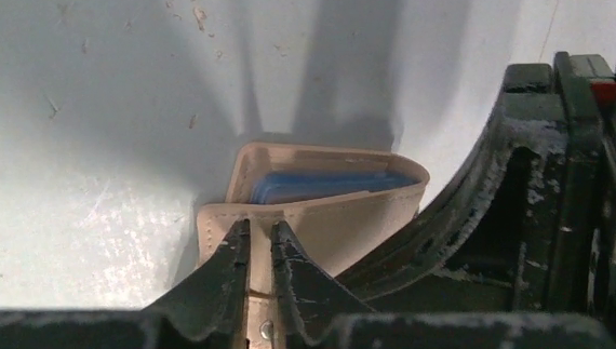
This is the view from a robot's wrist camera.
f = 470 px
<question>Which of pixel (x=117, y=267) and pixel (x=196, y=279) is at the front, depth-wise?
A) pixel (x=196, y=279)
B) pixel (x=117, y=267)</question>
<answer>A)</answer>
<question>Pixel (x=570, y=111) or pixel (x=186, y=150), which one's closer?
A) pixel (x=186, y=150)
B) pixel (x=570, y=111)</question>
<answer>B)</answer>
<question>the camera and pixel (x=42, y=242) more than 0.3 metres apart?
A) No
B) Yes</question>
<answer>A)</answer>
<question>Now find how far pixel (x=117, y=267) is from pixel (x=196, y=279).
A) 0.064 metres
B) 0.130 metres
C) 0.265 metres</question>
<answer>A)</answer>
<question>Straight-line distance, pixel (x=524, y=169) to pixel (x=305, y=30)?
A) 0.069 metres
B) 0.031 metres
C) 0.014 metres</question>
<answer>A)</answer>
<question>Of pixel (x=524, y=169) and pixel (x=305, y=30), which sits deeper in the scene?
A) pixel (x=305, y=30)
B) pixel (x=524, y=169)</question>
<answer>A)</answer>
